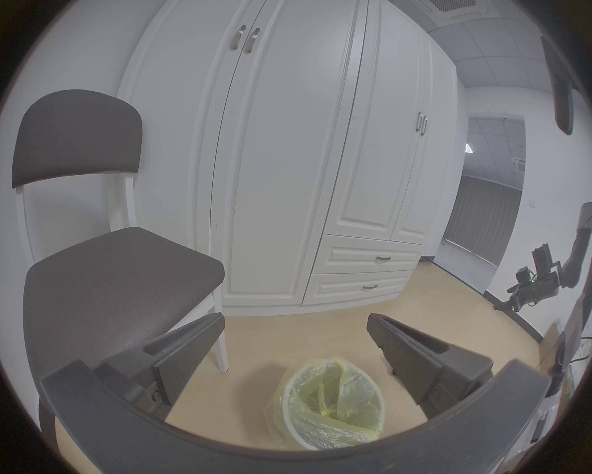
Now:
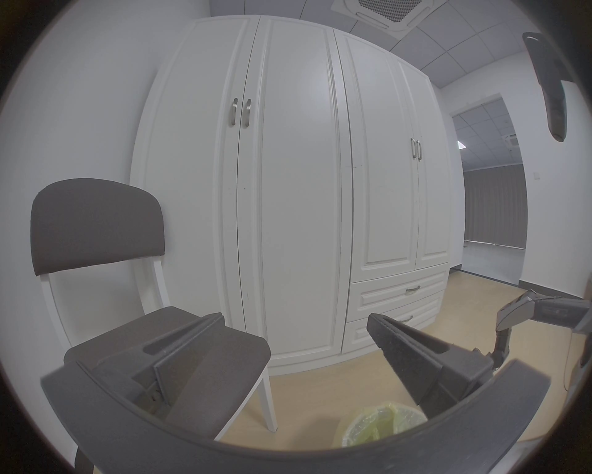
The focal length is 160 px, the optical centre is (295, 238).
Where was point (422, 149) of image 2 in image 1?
[427, 127]
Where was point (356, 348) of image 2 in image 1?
[318, 302]
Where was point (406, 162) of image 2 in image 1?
[408, 133]
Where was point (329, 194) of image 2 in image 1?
[320, 137]
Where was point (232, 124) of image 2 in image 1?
[233, 48]
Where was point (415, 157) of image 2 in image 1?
[418, 131]
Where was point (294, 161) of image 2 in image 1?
[291, 95]
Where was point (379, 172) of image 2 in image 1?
[377, 131]
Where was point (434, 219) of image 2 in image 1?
[420, 198]
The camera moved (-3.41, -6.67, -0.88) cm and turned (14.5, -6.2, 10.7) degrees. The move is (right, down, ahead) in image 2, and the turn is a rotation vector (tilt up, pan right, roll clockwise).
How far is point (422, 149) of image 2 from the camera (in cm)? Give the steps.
Same point in image 1: (427, 127)
Lens distortion: too large to triangulate
Depth by eye ≈ 61.8 cm
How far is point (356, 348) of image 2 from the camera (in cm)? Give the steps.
Same point in image 1: (318, 302)
Lens distortion: too large to triangulate
Depth by eye ≈ 65.4 cm
